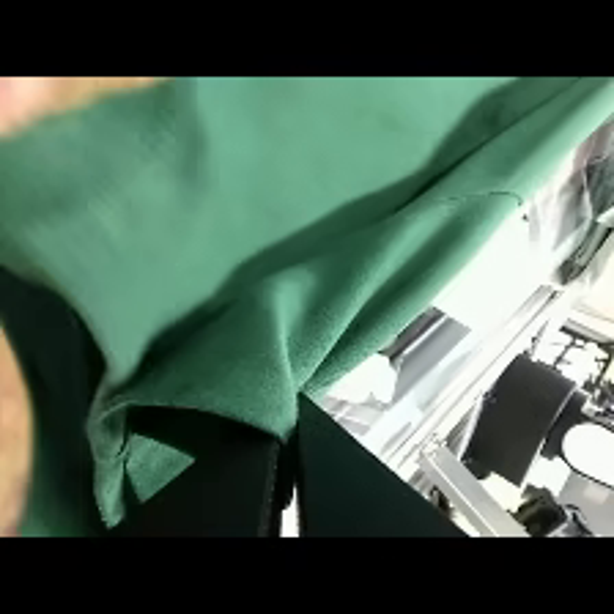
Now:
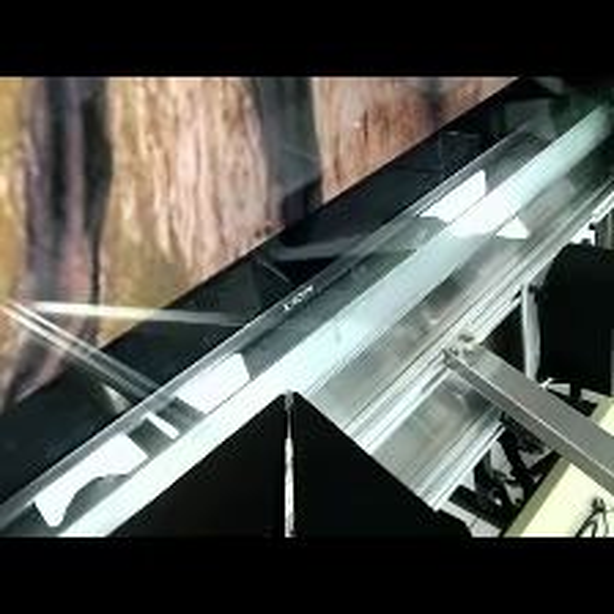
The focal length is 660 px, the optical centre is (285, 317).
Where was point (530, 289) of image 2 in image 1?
[484, 394]
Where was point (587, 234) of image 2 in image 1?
[528, 344]
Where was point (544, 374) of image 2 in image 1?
[468, 455]
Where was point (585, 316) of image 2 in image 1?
[521, 424]
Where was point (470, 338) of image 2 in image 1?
[440, 440]
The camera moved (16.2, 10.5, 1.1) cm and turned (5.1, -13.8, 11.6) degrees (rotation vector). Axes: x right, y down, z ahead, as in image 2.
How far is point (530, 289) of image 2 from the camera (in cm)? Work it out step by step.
In image 1: (484, 394)
Lens distortion: small
Without the rotation = (484, 394) rotated by (-5.1, 13.8, -11.6) degrees = (698, 402)
Parallax in x = 698 - 530 = 168 px
Pixels from centre = 698 - 285 = 413 px
Depth = (focal length * move right - pixels from centre * move ahead) / parallax = (660 * 16.2 - 413 * 1.1) / 168 = (10692 - 454.3) / 168 = 10237.7 / 168 = 60.9 cm
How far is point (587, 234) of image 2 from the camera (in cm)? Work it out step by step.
In image 1: (528, 344)
Lens distortion: small
Without the rotation = (528, 344) rotated by (-5.1, 13.8, -11.6) degrees = (738, 337)
Parallax in x = 738 - 587 = 151 px
Pixels from centre = 738 - 285 = 453 px
Depth = (focal length * move right - pixels from centre * move ahead) / parallax = (660 * 16.2 - 453 * 1.1) / 151 = (10692 - 498.3) / 151 = 10193.7 / 151 = 67.5 cm
